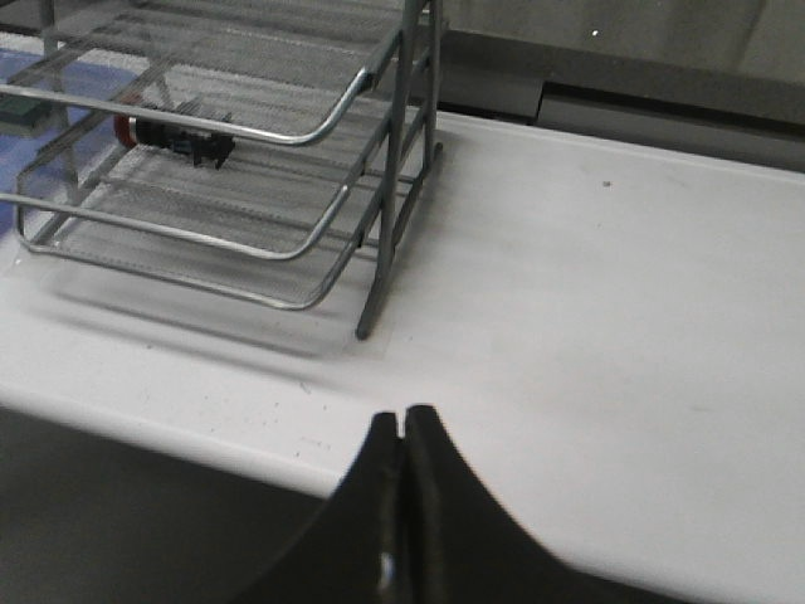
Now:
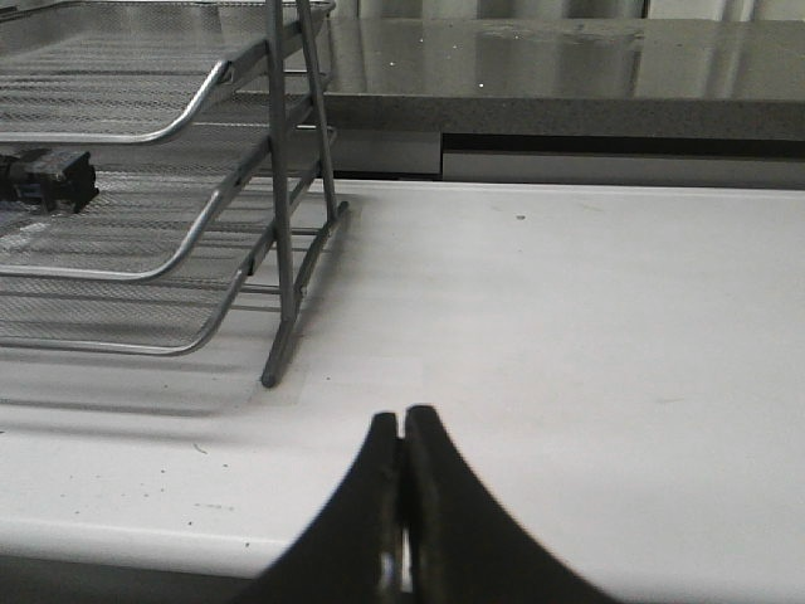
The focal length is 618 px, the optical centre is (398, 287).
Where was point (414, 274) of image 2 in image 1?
[496, 238]
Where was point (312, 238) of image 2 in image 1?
[409, 187]
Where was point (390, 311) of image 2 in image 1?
[470, 275]
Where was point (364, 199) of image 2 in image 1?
[458, 140]
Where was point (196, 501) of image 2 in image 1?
[303, 435]
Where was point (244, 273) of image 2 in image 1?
[354, 245]
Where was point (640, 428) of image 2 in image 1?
[672, 432]
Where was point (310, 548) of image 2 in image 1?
on the gripper
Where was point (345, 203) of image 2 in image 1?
[440, 144]
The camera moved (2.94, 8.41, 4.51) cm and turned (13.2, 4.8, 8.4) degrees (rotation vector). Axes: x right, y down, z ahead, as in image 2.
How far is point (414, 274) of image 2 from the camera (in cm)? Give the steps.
Same point in image 1: (496, 238)
Lens distortion: small
With the camera's turn undone = (496, 238) rotated by (-13.2, -4.8, -8.4) degrees = (446, 371)
Disparity in y = 371 - 274 = 97 px
Pixels from centre = 371 - 287 = 84 px
Depth = (focal length × move down - pixels from centre × move ahead) / disparity = (618 × 8.41 - 84 × 4.51) / 97 = (5197.38 - 378.84) / 97 = 4818.54 / 97 = 49.7 cm
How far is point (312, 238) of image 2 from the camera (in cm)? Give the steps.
Same point in image 1: (409, 187)
Lens distortion: small
With the camera's turn undone = (409, 187) rotated by (-13.2, -4.8, -8.4) degrees = (353, 333)
Disparity in y = 333 - 238 = 95 px
Pixels from centre = 333 - 287 = 46 px
Depth = (focal length × move down - pixels from centre × move ahead) / disparity = (618 × 8.41 - 46 × 4.51) / 95 = (5197.38 - 207.46) / 95 = 4989.92 / 95 = 52.5 cm
